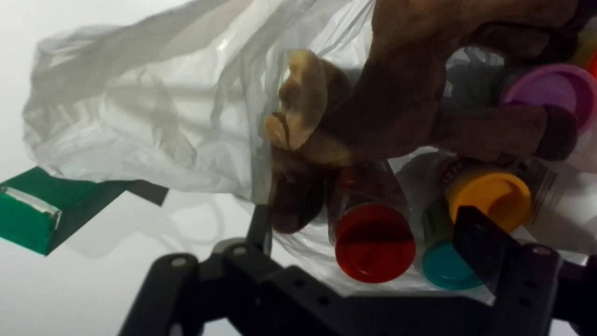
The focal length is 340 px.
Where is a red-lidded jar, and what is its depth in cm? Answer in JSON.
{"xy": [371, 239], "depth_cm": 18.7}
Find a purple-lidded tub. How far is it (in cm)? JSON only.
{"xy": [556, 84], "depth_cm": 19.9}
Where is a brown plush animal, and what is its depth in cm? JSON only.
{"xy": [384, 119], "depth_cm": 20.3}
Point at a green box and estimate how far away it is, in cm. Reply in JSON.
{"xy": [48, 204], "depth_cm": 18.1}
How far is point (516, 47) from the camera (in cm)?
22.2
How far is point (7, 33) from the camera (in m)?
0.258
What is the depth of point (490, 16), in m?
0.193
